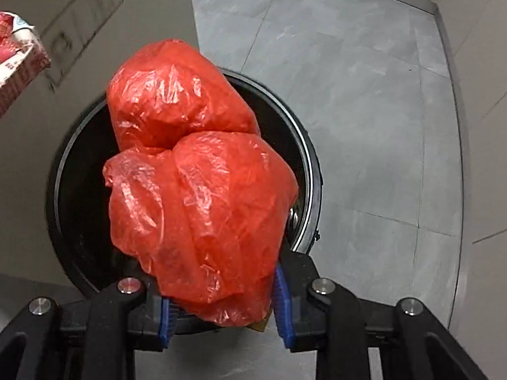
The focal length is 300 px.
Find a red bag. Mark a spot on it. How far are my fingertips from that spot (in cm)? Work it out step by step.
Where the fingertips would meet: at (224, 233), depth ≈ 12.9 cm
Red bag: at (166, 94), depth ≈ 9.9 cm
Forward = object depth - fingertip depth = 9.9 - 12.9 = -3.0 cm
Right of the fingertips ≈ -2.0 cm
Down from the fingertips ≈ -5.6 cm
Distance = √(forward² + right² + down²) = √((-3.0)² + (-2.0)² + (-5.6)²) = 6.7 cm
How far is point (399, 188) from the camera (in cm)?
89.9
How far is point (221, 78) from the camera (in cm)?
11.2
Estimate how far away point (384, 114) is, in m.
1.035
